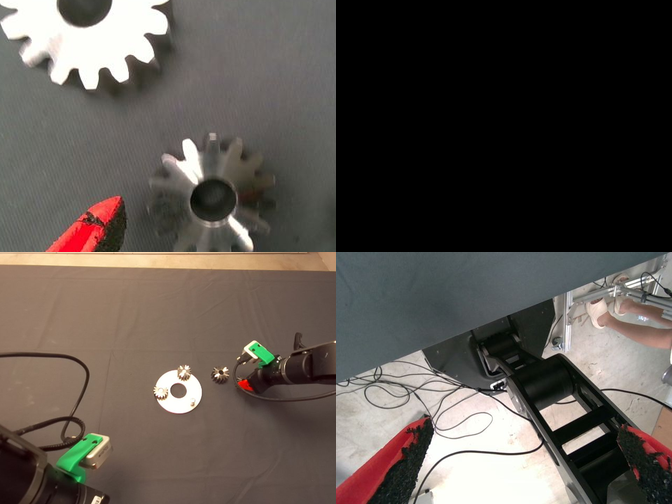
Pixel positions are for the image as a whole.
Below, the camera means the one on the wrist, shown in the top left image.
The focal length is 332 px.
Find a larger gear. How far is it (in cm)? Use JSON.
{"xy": [83, 4], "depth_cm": 10.4}
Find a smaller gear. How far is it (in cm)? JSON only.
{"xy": [212, 198], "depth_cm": 11.8}
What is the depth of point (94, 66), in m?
0.094
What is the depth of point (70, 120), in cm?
12.3
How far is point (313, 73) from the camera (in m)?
0.129
